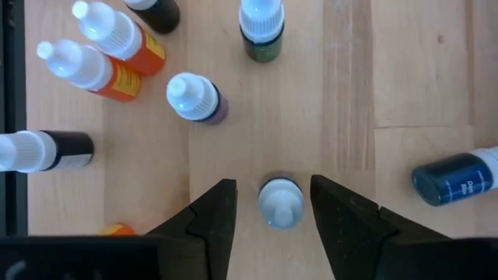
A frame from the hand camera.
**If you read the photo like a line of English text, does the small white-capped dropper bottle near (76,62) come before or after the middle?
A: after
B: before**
B

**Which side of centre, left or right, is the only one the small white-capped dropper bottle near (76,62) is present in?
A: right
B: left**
B

